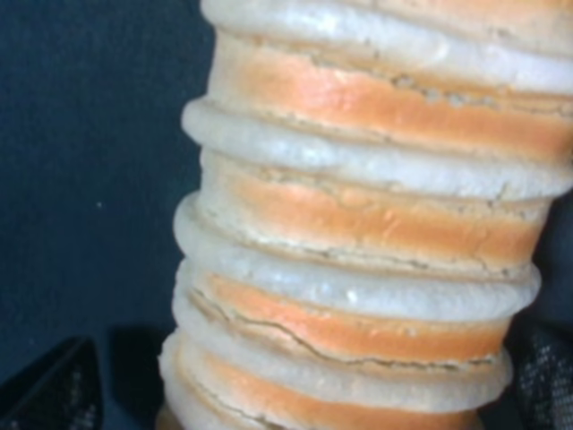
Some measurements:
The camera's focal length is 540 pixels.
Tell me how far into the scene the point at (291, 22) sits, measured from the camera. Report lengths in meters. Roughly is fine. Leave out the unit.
0.07

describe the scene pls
A ridged, roughly cylindrical object with pale raised rings and orange bands fills the middle and right of the view, with cracks running along some of the bands. The background is dark blue and mostly plain. Dark shapes, possibly gripper fingers, show at the lower left and lower right edges.

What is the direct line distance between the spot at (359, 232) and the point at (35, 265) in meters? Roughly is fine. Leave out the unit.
0.08

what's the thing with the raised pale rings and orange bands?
not sure, some ridged, cracked cylindrical object

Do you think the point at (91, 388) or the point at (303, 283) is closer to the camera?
point at (303, 283)

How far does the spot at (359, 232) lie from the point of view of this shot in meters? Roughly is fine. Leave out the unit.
0.08

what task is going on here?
can't tell for sure, maybe grasping the object in view

